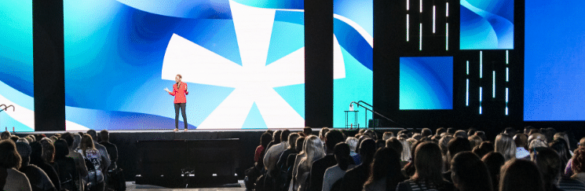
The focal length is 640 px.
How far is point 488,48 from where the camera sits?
40.9 ft

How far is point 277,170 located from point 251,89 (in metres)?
6.52

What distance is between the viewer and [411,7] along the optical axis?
12.7 metres

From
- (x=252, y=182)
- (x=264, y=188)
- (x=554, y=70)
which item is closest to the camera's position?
(x=264, y=188)

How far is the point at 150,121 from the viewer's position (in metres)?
13.9

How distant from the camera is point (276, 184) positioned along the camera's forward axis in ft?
24.1

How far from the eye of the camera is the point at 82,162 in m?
6.99

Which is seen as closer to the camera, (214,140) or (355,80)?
(214,140)

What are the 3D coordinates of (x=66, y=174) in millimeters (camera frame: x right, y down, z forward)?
(-2065, 729, 6001)

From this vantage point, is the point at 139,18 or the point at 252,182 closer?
the point at 252,182

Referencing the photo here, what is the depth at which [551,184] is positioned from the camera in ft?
10.9

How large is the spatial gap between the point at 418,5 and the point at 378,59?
1345mm

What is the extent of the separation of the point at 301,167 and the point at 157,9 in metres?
8.66

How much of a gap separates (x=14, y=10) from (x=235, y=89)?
15.7 feet

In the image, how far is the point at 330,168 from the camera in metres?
4.79

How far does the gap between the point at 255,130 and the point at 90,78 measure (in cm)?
425

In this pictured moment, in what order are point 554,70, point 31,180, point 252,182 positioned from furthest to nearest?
point 554,70 > point 252,182 > point 31,180

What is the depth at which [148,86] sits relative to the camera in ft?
45.5

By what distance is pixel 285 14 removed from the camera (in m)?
13.6

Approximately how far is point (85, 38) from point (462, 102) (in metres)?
8.01

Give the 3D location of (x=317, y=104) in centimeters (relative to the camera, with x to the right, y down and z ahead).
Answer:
(54, 18, 1348)

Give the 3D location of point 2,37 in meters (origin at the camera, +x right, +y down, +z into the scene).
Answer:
(-5.98, -1.20, 13.75)

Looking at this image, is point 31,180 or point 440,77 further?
point 440,77
